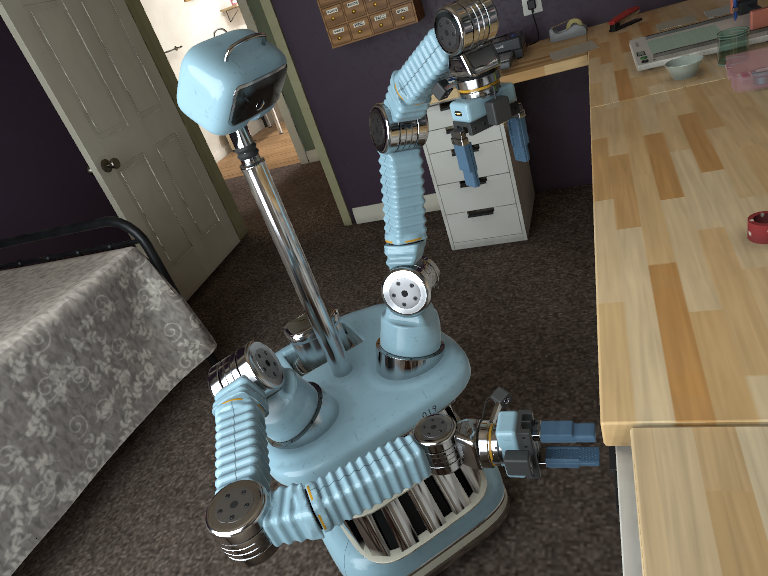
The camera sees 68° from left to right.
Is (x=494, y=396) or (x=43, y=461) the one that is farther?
(x=43, y=461)

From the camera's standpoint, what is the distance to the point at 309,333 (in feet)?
4.548

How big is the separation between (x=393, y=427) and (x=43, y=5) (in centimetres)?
260.1

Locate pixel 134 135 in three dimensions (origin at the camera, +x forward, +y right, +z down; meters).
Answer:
(2.972, -1.305, -0.798)

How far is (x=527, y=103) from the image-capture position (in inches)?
109.00

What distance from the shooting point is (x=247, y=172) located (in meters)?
1.100

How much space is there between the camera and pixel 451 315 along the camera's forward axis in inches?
89.17

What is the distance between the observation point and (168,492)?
1888mm

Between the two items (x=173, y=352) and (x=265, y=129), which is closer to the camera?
(x=173, y=352)

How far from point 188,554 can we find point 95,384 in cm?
67.1

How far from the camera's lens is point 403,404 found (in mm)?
1203

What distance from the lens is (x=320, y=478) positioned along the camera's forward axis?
0.863m

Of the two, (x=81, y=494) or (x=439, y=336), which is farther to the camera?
(x=81, y=494)

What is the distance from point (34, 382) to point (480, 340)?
4.790 ft

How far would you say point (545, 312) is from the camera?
2.092m

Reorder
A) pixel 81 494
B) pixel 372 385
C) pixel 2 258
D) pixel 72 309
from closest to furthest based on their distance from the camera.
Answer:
1. pixel 372 385
2. pixel 72 309
3. pixel 81 494
4. pixel 2 258

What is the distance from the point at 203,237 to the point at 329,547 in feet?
7.994

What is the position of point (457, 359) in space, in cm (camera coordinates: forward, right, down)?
(127.7, 16.5, 16.1)

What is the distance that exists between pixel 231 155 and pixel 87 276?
14.976 ft

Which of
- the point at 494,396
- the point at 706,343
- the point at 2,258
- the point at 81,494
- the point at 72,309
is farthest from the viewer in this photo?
the point at 2,258

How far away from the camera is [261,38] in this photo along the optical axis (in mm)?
1016

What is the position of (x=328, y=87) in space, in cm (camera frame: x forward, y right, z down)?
(300.4, -29.3, -106.0)

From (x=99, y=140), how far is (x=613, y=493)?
2659 mm
